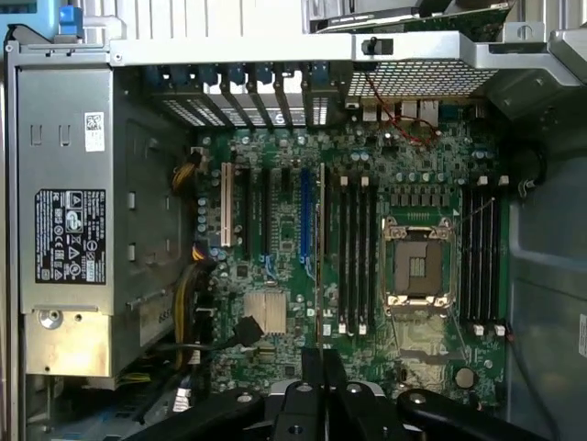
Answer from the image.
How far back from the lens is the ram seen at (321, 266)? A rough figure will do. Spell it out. Thirty-eight centimetres.
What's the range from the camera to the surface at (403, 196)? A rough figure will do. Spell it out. Thirty-seven centimetres.
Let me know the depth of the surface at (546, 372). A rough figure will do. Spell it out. Thirty centimetres.
